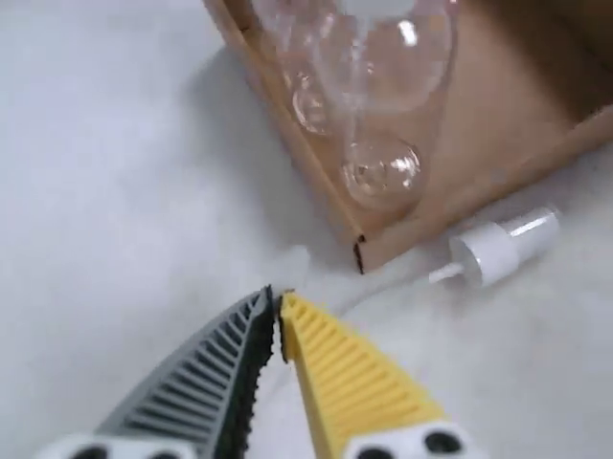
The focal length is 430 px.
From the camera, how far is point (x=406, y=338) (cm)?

20.5 cm

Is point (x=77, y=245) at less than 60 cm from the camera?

yes

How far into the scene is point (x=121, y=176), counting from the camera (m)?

0.275 m

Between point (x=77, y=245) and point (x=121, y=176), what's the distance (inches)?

2.0 in

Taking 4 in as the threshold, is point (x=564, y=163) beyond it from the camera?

yes

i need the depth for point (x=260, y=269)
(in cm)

23.4 cm

